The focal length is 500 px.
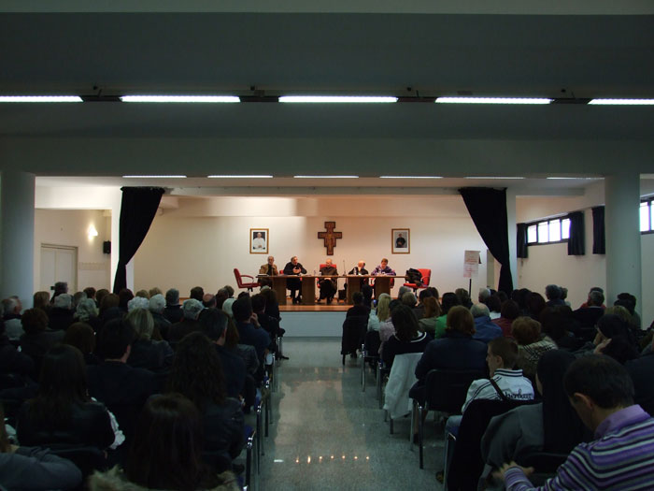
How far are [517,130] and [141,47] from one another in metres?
5.08

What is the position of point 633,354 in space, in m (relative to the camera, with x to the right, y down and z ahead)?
(1.78, 0.63, 2.90)

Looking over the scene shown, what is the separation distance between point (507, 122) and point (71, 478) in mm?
6273

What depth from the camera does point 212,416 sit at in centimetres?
222

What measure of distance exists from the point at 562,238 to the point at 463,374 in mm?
10315

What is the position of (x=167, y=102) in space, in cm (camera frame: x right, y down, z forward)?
(-181, -163, 569)

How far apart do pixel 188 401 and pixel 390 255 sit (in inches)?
536

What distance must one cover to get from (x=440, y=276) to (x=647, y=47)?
1116 cm

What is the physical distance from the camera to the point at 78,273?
13180 millimetres

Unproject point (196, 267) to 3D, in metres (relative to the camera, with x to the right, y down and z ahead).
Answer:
(-3.88, 0.64, 14.85)

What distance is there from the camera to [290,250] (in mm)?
14906

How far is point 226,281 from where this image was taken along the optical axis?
1477 cm

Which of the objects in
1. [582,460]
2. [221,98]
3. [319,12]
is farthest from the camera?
[221,98]

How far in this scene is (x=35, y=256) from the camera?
37.8 ft

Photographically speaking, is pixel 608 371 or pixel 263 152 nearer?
pixel 608 371

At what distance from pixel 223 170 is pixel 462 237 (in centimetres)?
948

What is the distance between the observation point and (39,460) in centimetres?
171

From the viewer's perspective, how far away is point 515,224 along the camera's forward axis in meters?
10.7

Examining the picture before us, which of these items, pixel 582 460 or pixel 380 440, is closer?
pixel 582 460

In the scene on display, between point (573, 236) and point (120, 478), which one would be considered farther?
point (573, 236)

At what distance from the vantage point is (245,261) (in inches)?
584

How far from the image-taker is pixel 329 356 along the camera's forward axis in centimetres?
798

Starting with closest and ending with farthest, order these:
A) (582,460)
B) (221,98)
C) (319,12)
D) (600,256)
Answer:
1. (582,460)
2. (319,12)
3. (221,98)
4. (600,256)
